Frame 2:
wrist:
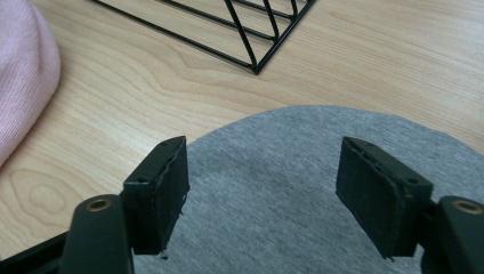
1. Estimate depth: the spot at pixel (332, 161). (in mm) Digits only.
137
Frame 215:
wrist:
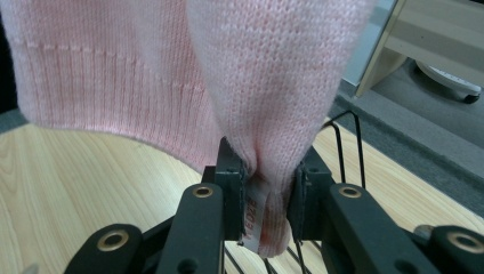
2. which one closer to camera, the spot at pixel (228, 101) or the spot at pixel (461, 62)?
spot at pixel (228, 101)
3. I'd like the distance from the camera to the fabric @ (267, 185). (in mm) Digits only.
88
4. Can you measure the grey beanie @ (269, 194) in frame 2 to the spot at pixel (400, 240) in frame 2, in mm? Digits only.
70
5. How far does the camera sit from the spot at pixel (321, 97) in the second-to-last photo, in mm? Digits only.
165
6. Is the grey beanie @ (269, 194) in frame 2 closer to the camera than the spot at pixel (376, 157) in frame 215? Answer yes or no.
yes
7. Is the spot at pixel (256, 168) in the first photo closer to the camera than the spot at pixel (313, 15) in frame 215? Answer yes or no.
no
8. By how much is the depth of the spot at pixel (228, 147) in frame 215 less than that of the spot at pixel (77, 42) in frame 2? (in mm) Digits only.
109
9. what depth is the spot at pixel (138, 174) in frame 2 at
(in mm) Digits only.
69
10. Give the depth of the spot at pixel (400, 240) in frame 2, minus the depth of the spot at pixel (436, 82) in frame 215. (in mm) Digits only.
-1458
